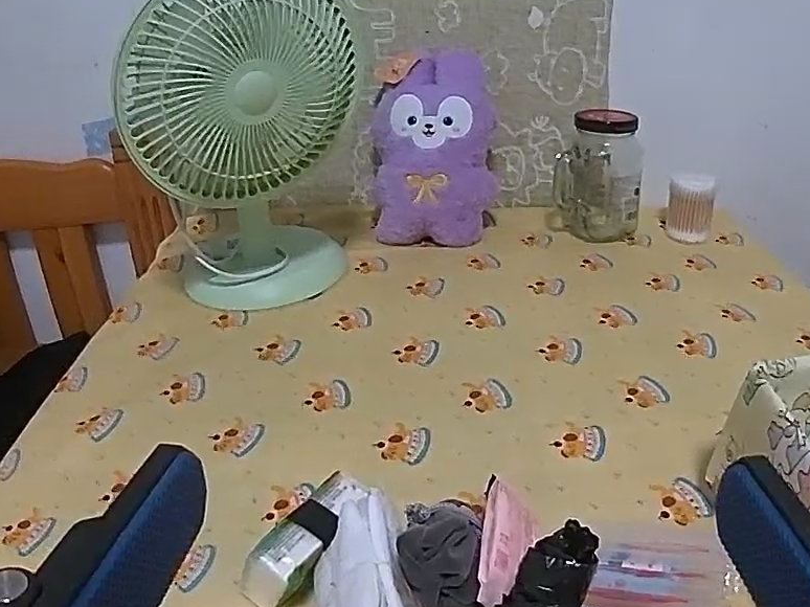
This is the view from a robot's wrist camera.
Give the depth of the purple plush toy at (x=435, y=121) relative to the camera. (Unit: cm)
Roughly 69.6 centimeters.
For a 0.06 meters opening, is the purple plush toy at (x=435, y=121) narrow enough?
No
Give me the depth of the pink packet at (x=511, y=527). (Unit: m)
The pink packet at (x=511, y=527) sits about 0.315 meters away.
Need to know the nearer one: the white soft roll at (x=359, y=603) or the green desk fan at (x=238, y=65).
The nearer one is the white soft roll.
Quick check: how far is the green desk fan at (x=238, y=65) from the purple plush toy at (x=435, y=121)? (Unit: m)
Straight line: 0.274 meters.
